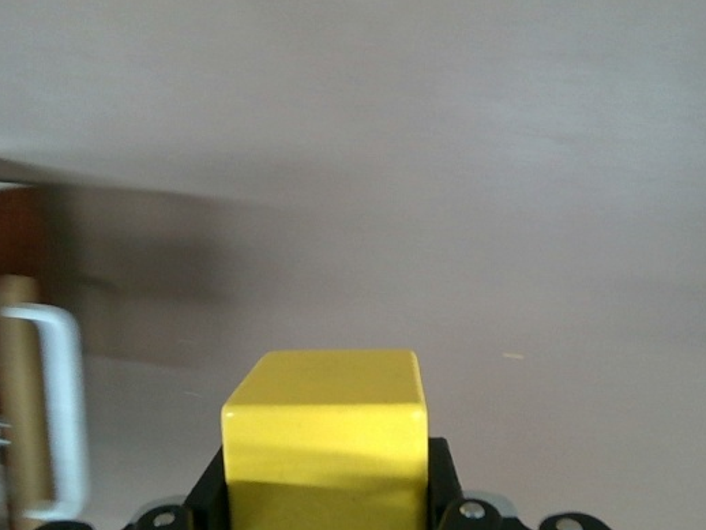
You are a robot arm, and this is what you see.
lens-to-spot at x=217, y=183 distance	19 inches
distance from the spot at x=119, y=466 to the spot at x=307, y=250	12 inches
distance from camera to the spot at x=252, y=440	5 inches
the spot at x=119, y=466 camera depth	22 inches
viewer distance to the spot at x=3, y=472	15 inches
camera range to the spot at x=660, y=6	16 inches
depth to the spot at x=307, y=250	19 inches
